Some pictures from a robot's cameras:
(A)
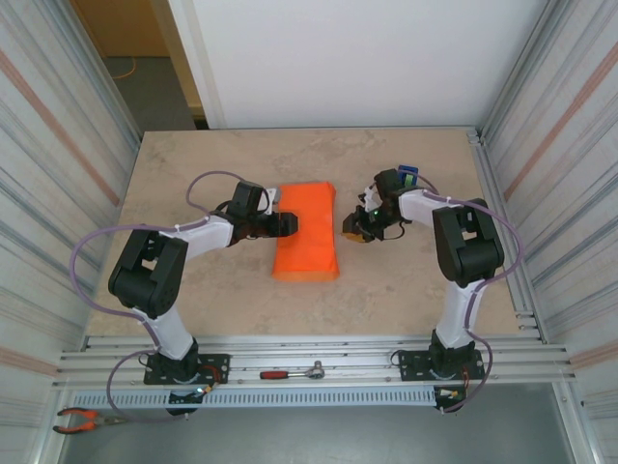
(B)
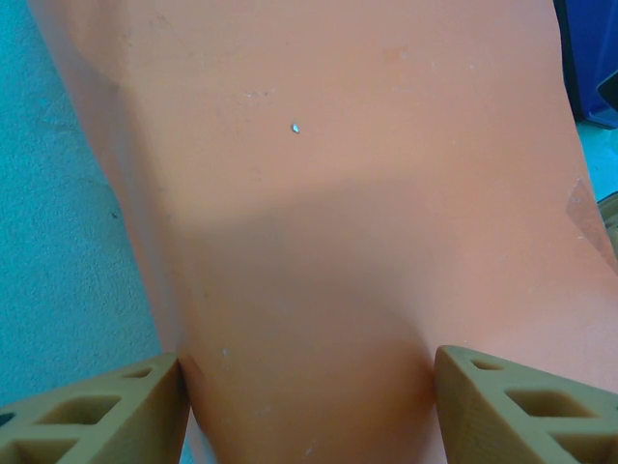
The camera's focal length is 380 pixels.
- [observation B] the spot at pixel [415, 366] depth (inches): 3.7
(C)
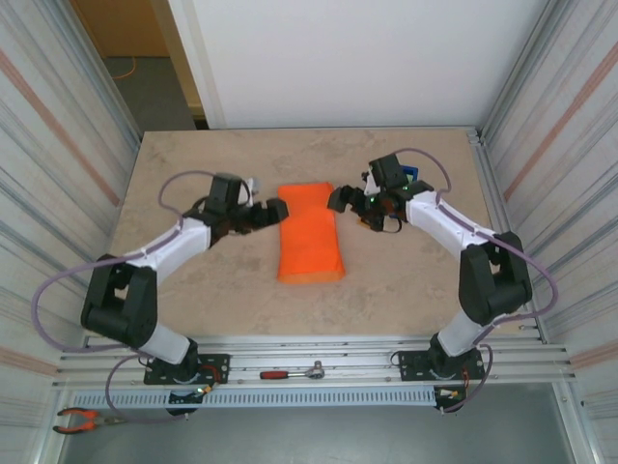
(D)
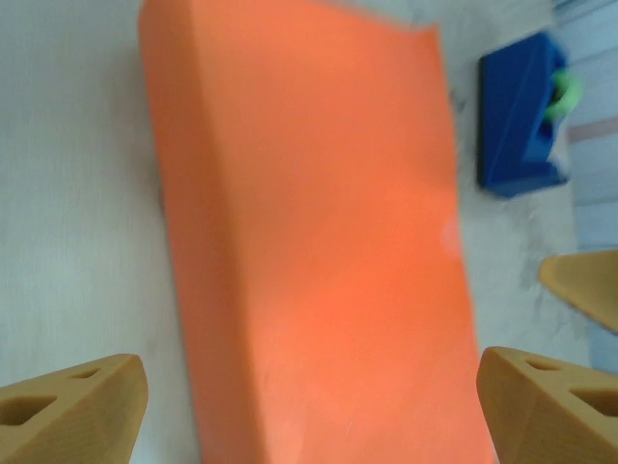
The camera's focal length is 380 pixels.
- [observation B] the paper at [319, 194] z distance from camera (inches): 3.7
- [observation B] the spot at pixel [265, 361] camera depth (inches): 3.1
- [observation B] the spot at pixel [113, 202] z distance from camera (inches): 4.8
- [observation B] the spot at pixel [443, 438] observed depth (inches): 3.4
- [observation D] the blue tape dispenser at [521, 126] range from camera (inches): 14.2
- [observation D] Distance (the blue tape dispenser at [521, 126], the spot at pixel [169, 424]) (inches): 15.0
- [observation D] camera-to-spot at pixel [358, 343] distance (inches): 6.5
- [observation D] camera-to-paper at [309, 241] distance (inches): 6.1
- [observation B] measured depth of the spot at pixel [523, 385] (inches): 2.8
